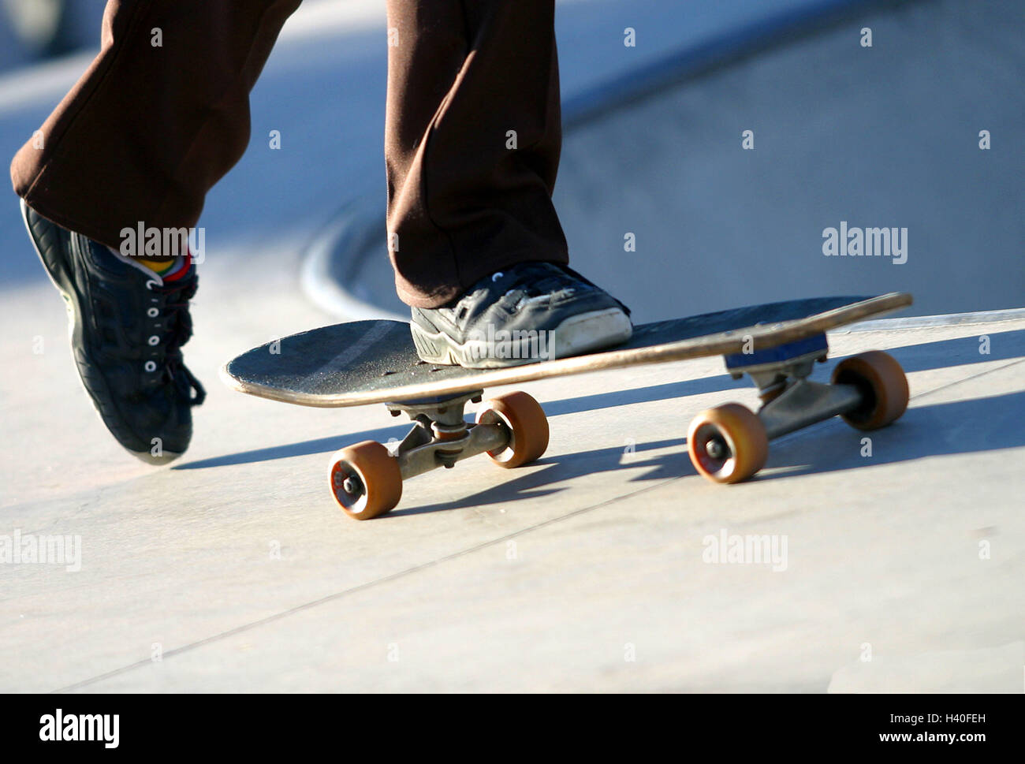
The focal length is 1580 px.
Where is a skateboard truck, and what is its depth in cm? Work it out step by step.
Position in the image: (792, 403)
Endpoints: (687, 444), (898, 364)
Size in the image = √((898 - 687)² + (444 - 364)²) = 226 px
Physical size ≈ 21.2 cm
Distance = focal length × physical size / size in the image = 1580 × 21.2 / 226 = 148.2 cm
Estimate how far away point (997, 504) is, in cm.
131.2
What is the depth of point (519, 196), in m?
1.615
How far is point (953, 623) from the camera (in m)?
1.156
